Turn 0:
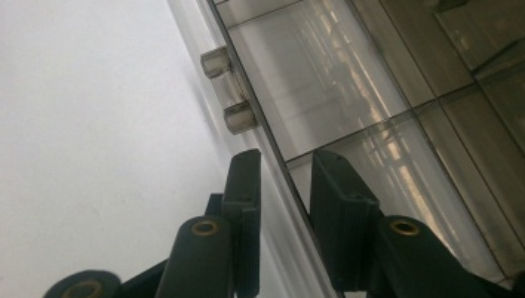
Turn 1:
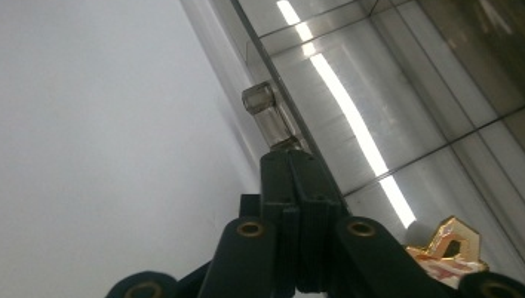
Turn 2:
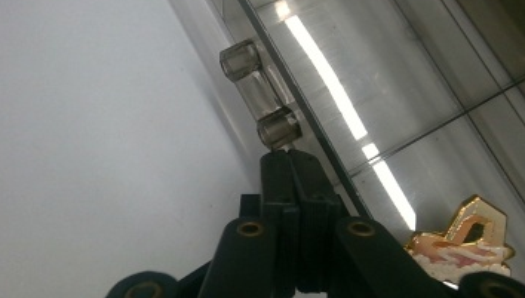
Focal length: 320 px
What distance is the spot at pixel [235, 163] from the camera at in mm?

approximately 112mm

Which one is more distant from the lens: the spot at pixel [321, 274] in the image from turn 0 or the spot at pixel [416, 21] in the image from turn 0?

the spot at pixel [416, 21] in the image from turn 0

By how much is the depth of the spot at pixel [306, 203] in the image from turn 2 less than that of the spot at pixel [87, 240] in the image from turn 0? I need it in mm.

56mm

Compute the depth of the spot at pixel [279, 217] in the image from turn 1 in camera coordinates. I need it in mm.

approximately 72mm

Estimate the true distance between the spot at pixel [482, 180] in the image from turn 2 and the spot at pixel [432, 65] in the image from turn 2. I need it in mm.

approximately 48mm

